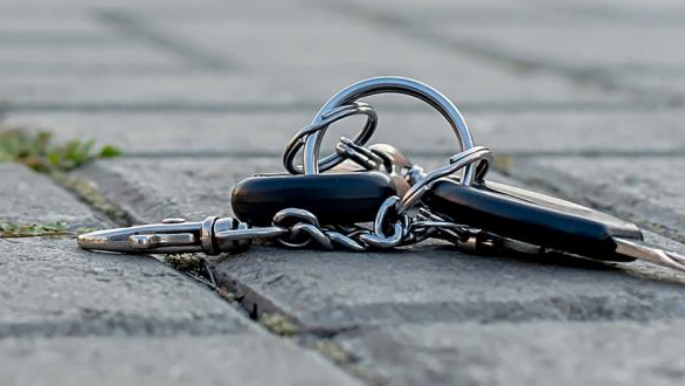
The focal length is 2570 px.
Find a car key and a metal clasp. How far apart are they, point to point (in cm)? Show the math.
Car key: at (589, 236), depth ≈ 42.5 cm
Metal clasp: at (177, 236), depth ≈ 44.4 cm
Offset across the image ≈ 6.9 cm
Depth offset = 44.4 - 42.5 = 1.9 cm
Total distance = sqrt(offset across the image^2 + depth offset^2) = sqrt(6.9^2 + 1.9^2) = 7.2 cm
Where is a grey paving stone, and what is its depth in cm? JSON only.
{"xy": [429, 132], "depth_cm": 64.1}
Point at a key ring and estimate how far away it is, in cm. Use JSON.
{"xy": [352, 103], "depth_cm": 45.3}
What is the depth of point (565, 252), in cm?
43.9
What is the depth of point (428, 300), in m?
0.414
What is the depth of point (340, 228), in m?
0.450
